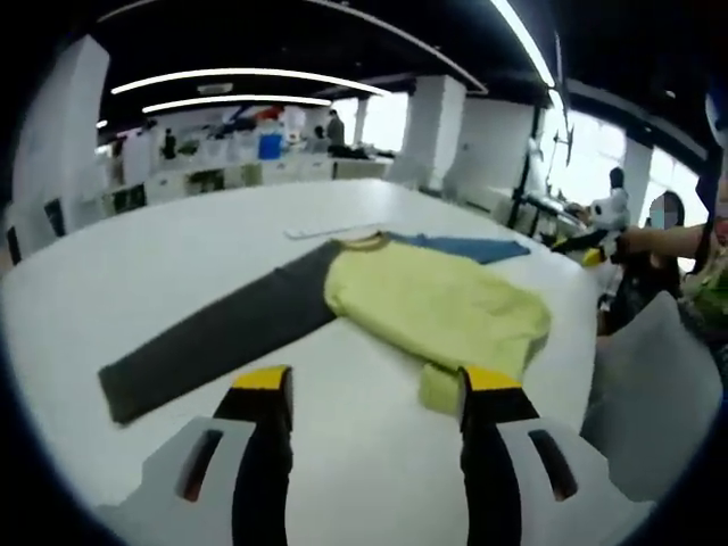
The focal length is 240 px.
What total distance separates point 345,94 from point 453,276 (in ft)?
22.779

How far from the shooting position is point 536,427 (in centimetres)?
5.2

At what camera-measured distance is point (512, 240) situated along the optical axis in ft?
2.244

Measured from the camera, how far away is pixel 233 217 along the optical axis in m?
0.564

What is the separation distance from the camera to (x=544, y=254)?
0.637 meters

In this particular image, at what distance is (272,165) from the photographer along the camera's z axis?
2.004 metres

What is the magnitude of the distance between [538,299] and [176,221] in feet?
2.846

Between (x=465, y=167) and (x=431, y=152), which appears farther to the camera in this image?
(x=465, y=167)

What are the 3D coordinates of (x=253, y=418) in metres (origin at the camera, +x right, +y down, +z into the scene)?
(-0.041, 0.051, 0.063)

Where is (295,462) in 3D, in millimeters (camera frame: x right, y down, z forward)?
(-60, 151, 135)

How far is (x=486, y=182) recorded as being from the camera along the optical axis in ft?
14.338

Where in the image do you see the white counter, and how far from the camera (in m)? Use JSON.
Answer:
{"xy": [171, 262], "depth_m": 0.339}

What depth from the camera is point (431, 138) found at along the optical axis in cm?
391.4

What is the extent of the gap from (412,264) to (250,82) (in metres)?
6.587

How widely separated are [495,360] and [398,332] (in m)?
0.119

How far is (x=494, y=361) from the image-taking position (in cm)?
23.5

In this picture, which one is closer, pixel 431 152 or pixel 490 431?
pixel 490 431

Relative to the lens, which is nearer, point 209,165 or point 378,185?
point 378,185
